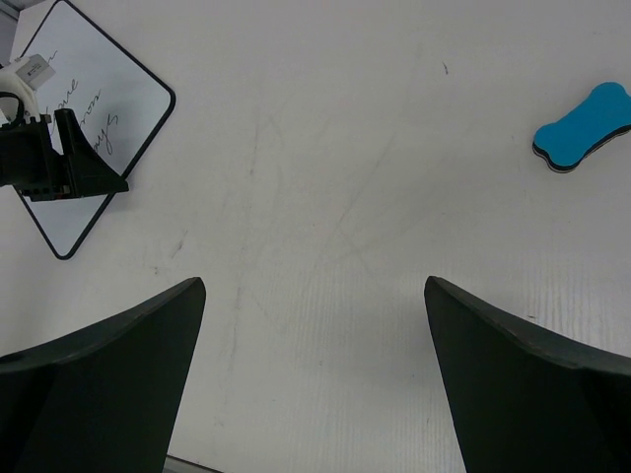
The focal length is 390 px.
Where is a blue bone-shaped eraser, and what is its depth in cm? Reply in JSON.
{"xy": [582, 129], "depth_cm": 30.2}
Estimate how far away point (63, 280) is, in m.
0.552
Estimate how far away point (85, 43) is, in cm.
63.6
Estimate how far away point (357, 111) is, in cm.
40.3
